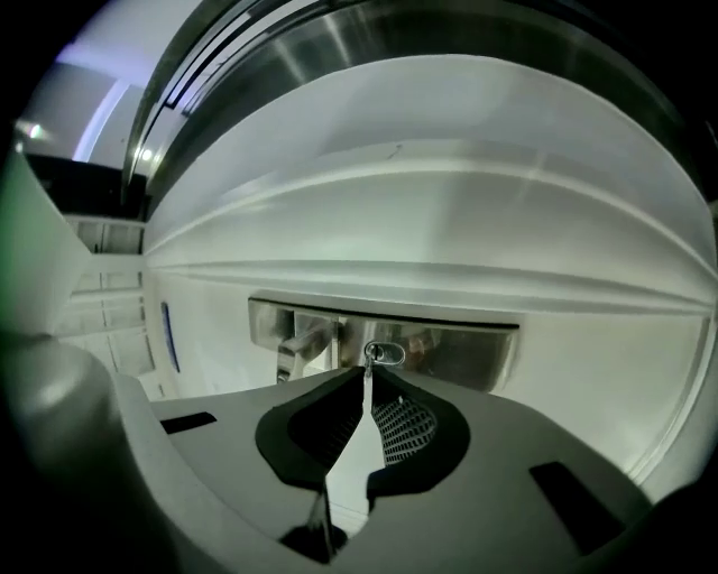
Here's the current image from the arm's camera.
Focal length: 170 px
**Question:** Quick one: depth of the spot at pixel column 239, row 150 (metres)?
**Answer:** 0.174 metres

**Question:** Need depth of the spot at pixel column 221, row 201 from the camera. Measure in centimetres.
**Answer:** 16.2 centimetres

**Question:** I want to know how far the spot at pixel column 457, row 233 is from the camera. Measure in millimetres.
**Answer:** 106 millimetres

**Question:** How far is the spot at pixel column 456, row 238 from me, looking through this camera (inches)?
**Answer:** 4.2 inches

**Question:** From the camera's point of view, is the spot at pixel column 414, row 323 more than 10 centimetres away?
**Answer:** yes

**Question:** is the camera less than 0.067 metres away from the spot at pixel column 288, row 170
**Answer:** no

